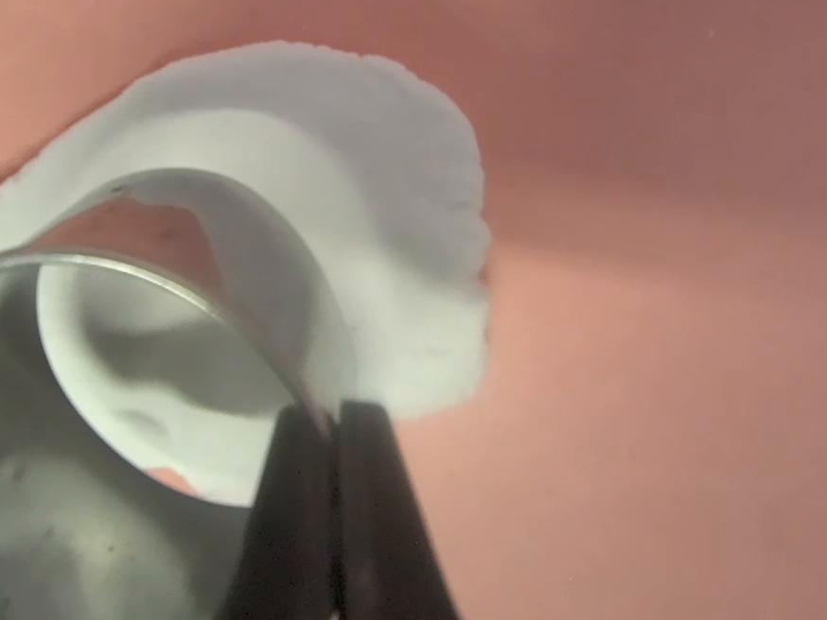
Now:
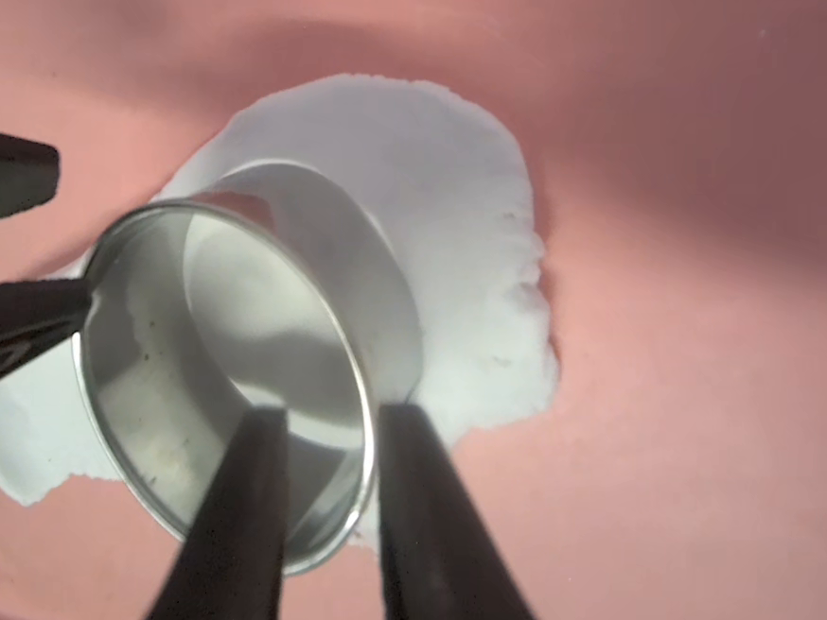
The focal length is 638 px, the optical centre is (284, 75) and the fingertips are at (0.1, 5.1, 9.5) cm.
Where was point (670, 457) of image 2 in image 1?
[582, 426]
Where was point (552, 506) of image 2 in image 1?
[466, 484]
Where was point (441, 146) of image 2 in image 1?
[392, 130]
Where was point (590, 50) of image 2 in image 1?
[553, 37]
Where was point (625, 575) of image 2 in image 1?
[530, 537]
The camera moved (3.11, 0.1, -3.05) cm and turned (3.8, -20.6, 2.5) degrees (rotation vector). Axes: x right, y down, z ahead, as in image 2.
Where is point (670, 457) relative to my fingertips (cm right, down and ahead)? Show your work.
Match in image 1: (582, 426)
Lens distortion: small
Corrected for the turn = (582, 426) rotated by (-3.8, 20.6, -2.5) degrees = (989, 582)
Disparity in x = 989 − 670 = 319 px
Pixels from centre = 989 − 284 = 705 px
Depth = (focal length × move right − pixels from centre × move ahead) ÷ disparity = (638 × 3.11 − 705 × (-3.05)) ÷ 319 = (1984.18 − (-2150.25)) ÷ 319 = 4134.43 ÷ 319 = 13.0 cm
Right of the camera ≈ 7.9 cm
Down from the camera ≈ 7.3 cm
From the fingertips = (right, down, depth) − fingertips = (7.9, 7.3, 13.0) − (0.1, 5.1, 9.5) = (7.8, 2.2, 3.5) cm
Is that point where the fingertips would close? no
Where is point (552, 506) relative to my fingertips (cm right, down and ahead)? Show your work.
Match in image 1: (466, 484)
Lens distortion: small
Corrected for the turn = (466, 484) rotated by (-3.8, 20.6, -2.5) degrees = (802, 626)
Disparity in x = 802 − 552 = 250 px
Pixels from centre = 802 − 284 = 518 px
Depth = (focal length × move right − pixels from centre × move ahead) ÷ disparity = (638 × 3.11 − 518 × (-3.05)) ÷ 250 = (1984.18 − (-1579.9)) ÷ 250 = 3564.08 ÷ 250 = 14.3 cm
Right of the camera ≈ 5.9 cm
Down from the camera ≈ 9.1 cm
From the fingertips = (right, down, depth) − fingertips = (5.9, 9.1, 14.3) − (0.1, 5.1, 9.5) = (5.8, 4.0, 4.8) cm
Is that point where the fingertips would close? no
